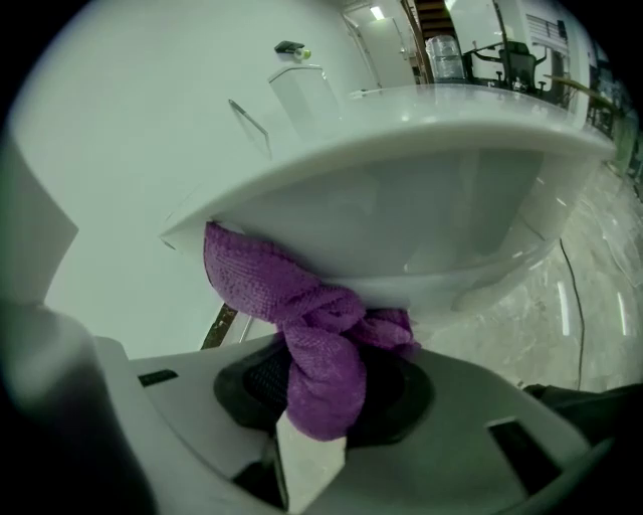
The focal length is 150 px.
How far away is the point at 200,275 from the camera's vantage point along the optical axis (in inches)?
22.31

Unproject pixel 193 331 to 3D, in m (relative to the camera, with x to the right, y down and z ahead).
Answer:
(-0.604, 0.338, 0.535)

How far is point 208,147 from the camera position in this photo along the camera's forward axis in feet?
1.611

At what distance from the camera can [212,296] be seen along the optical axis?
61.6 centimetres

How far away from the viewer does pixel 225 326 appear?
665mm

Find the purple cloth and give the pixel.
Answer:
[300, 323]

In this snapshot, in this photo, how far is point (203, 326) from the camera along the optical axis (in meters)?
0.577

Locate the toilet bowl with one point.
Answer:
(422, 221)

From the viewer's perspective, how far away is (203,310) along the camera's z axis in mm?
580

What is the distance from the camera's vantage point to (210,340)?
0.593 m

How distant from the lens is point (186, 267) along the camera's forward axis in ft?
1.677
